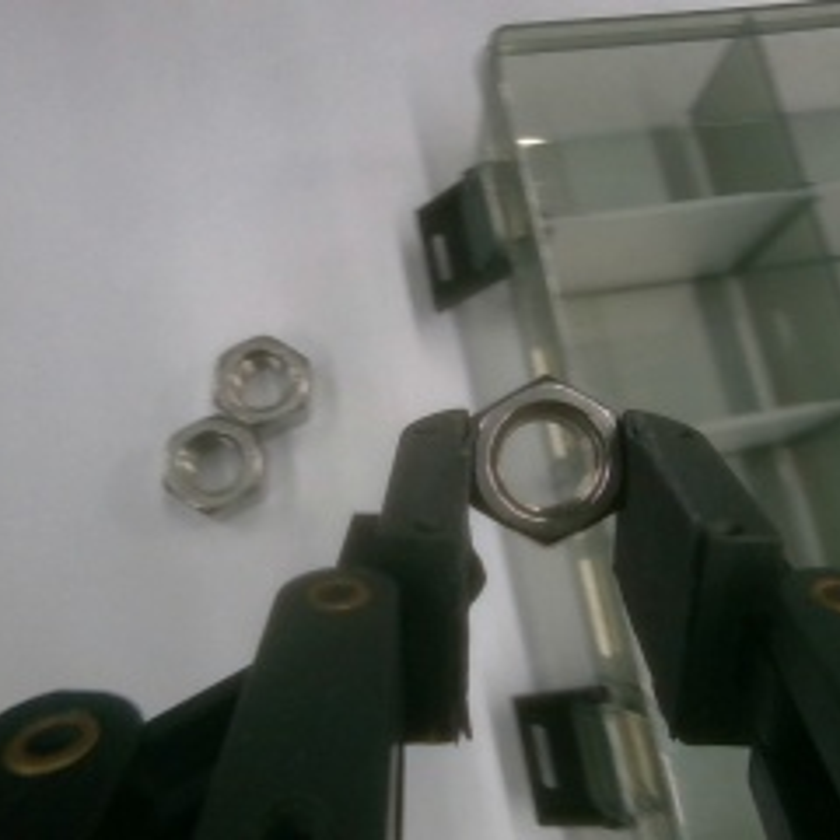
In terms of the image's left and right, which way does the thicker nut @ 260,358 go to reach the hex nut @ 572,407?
right
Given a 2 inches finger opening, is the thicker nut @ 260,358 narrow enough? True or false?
true
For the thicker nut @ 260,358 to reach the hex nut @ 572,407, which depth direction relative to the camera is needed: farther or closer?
closer
